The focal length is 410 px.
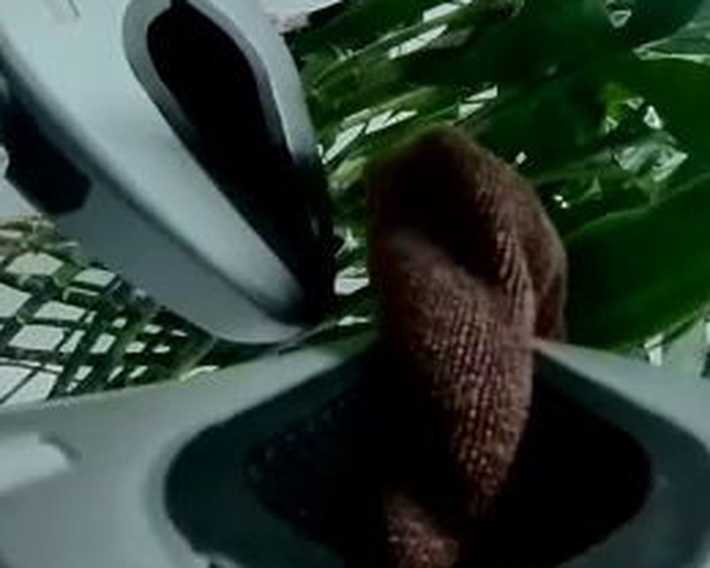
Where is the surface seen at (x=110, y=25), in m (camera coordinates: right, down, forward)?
(-0.053, -0.046, 0.070)

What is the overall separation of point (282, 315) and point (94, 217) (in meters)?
0.045

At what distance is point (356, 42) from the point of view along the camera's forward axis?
0.266 meters

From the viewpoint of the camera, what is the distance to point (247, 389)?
0.294ft

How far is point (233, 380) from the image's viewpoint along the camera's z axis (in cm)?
9.2

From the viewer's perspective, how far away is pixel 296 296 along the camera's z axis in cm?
10.5

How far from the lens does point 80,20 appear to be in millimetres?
64

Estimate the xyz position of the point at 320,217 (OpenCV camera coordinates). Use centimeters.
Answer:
(-1.0, -1.9, 12.3)

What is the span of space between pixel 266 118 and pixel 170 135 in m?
0.039

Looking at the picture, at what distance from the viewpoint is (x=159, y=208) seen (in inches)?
3.07

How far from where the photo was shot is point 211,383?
3.54 inches

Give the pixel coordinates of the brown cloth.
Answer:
[460,290]

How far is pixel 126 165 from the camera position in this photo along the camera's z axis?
0.072m
